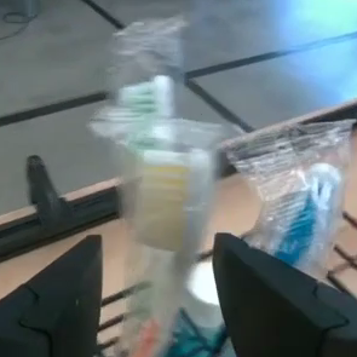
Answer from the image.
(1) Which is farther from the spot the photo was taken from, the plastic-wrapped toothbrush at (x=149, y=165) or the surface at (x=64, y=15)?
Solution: The surface at (x=64, y=15).
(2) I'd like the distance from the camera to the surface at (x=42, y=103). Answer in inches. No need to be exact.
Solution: About 78 in.
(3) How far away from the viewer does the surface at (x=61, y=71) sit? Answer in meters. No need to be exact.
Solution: About 2.24 m.
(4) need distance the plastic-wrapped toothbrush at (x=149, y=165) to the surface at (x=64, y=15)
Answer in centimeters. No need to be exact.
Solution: About 311 cm.
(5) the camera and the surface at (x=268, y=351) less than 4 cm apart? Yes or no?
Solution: No.
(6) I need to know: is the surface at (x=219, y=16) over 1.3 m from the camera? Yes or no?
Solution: Yes.
